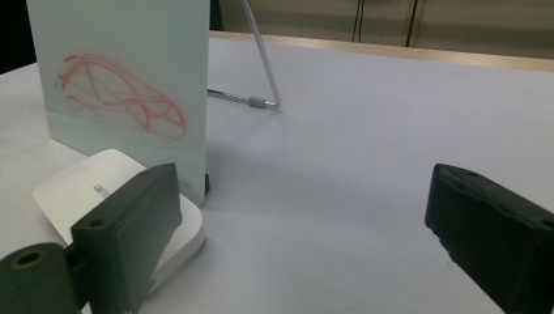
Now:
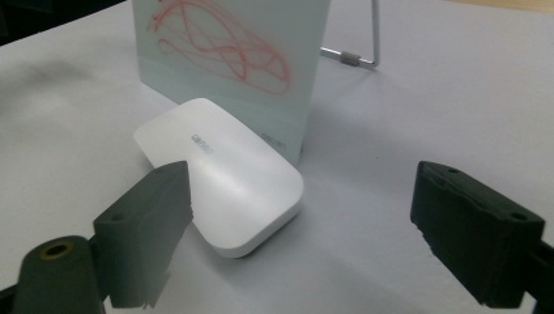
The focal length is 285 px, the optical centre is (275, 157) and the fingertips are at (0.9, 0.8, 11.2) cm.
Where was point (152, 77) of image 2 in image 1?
[62, 134]
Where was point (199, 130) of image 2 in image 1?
[102, 179]
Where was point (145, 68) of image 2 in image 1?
[55, 125]
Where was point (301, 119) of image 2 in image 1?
[200, 159]
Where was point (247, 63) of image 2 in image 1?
[149, 113]
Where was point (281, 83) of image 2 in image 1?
[179, 128]
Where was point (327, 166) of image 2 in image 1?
[233, 200]
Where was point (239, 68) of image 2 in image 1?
[143, 118]
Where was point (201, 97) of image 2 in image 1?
[110, 148]
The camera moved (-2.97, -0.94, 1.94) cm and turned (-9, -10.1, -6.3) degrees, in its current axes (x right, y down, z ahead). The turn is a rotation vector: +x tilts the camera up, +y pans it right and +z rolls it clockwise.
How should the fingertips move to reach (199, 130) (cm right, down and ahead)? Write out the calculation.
Same point in image 1: (102, 179)
Lens distortion: small
Corrected for the turn = (102, 179) rotated by (9, 10.1, 6.3) degrees = (165, 119)
Parallax in x = 165 - 199 = -34 px
Pixels from centre = 165 - 275 = -110 px
Depth = (focal length * move right - pixels from centre * move ahead) / parallax = (285 * (-2.97) - (-110) * 1.94) / (-34) = (-846.45 - (-213.4)) / (-34) = -633.05 / (-34) = 18.6 cm
Right of the camera = (x - centre x) * depth / focal length = (199 - 275) * 18.6 / 285 = -5.0 cm
Down from the camera = (y - centre y) * depth / focal length = (130 - 157) * 18.6 / 285 = -1.8 cm
From the fingertips = (right, down, depth) - fingertips = (-5.0, -1.8, 18.6) - (0.9, 0.8, 11.2) = (-5.9, -2.6, 7.4) cm
Would the fingertips close on that exact spot? no
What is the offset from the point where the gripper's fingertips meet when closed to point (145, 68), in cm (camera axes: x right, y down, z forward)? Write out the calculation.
Same point in image 1: (55, 125)
Lens distortion: small, but there's too little parallax to triangulate reliably
Depth: about 28.4 cm
Right of the camera: about -13.1 cm
Down from the camera: about -9.0 cm
From the fingertips = (right, down, depth) - fingertips = (-13.1, -9.0, 28.4) - (0.9, 0.8, 11.2) = (-14.0, -9.8, 17.2) cm
Would the fingertips close on that exact spot? no
